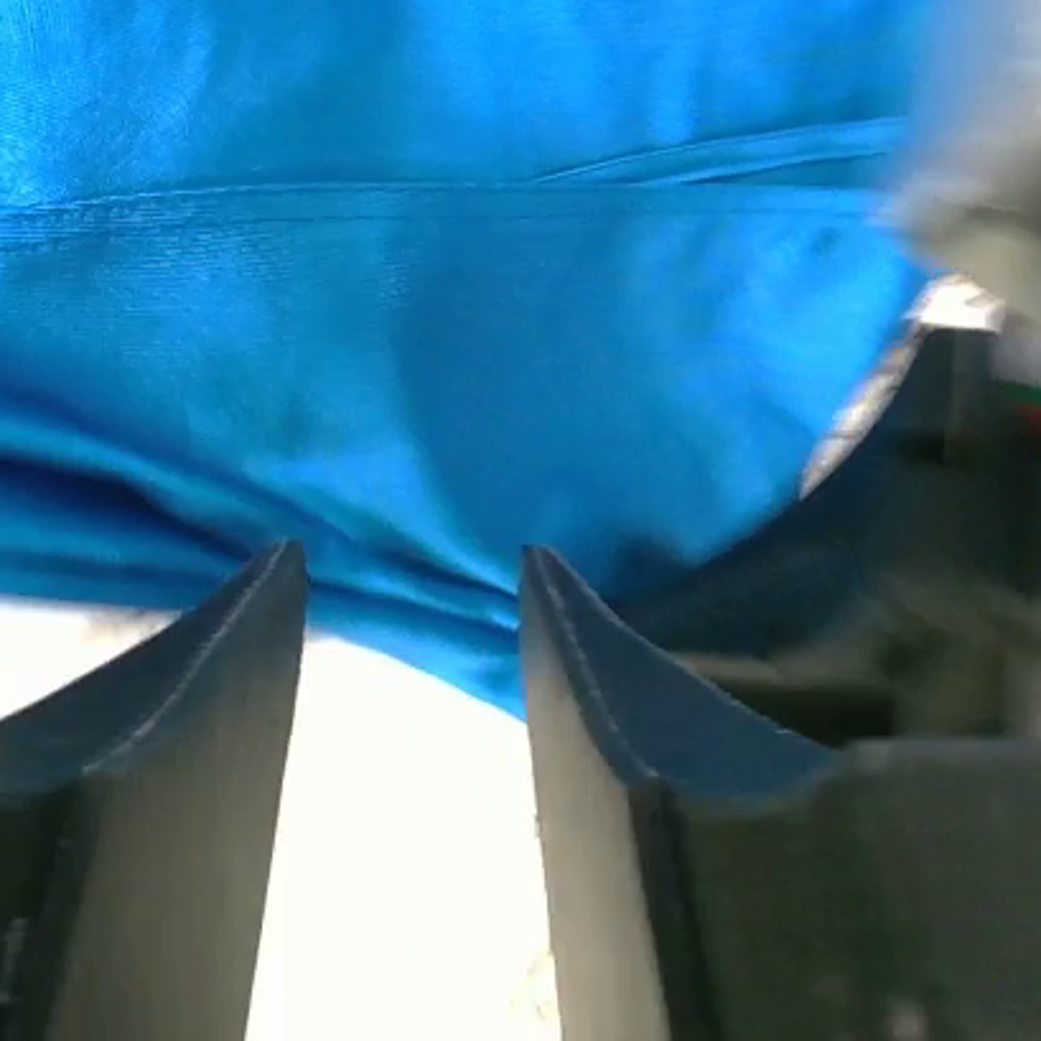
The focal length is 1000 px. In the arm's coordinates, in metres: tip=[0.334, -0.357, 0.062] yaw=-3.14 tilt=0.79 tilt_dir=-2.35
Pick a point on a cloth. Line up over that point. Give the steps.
Cloth: at (375, 189)
Spot straight below the gripper: (284, 482)
Gap right in the image ≈ 0.022 m
Gap up in the image ≈ 0.050 m
Image right, in the arm's axes = (cos(yaw), sin(yaw)) = (cos(-3.14), sin(-3.14)) = (-1.000, -0.002)
Image up, in the arm's axes = (-sin(yaw), cos(yaw)) = (0.002, -1.000)
Move = gap right × image right + gap up × image up = 0.022 × (-1.000, -0.002) + 0.050 × (0.002, -1.000) = (-0.022, -0.050) m
New position = tip + move = (0.334, -0.357) + (-0.022, -0.050) = (0.312, -0.407) m
Length of the move = √((-0.022)² + (-0.050)²) = 0.055 m
Already lined up (within 0.02 m)? 0.055 ≥ 0.02, so no
